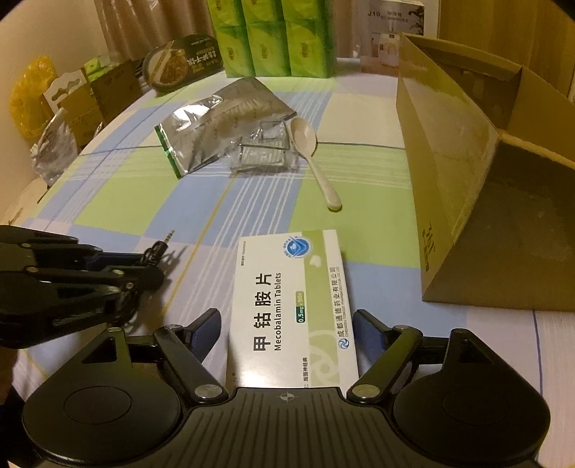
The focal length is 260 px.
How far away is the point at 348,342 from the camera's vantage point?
0.117 meters

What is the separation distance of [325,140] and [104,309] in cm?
29.2

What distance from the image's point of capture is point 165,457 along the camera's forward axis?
0.035 m

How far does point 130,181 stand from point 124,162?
0.248 feet

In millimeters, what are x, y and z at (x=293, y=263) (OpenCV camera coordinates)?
(4, 8, 149)

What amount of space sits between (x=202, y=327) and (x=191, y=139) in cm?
26.1

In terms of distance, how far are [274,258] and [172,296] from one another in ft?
0.328

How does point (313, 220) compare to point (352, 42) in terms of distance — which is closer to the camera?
point (313, 220)

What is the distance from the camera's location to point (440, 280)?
14.9 cm

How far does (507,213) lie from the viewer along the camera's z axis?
0.094 meters

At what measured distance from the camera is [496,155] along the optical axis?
77 mm

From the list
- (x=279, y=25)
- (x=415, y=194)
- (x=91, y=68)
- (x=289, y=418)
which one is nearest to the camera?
(x=289, y=418)

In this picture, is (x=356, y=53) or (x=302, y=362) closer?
(x=302, y=362)

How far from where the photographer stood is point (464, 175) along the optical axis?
109mm

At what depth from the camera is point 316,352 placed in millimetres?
117

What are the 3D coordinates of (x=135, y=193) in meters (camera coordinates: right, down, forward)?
(-0.187, -0.068, 0.293)

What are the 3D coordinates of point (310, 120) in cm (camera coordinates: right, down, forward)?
(3.5, -17.9, 34.6)

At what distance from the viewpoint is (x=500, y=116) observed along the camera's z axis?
0.293m

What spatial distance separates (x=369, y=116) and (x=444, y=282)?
0.287 metres

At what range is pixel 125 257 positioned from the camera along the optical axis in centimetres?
18.3

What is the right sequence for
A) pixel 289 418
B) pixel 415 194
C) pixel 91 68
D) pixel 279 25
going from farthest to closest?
pixel 91 68 → pixel 279 25 → pixel 415 194 → pixel 289 418

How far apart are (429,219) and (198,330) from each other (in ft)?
0.545

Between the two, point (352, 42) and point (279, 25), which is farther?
point (352, 42)
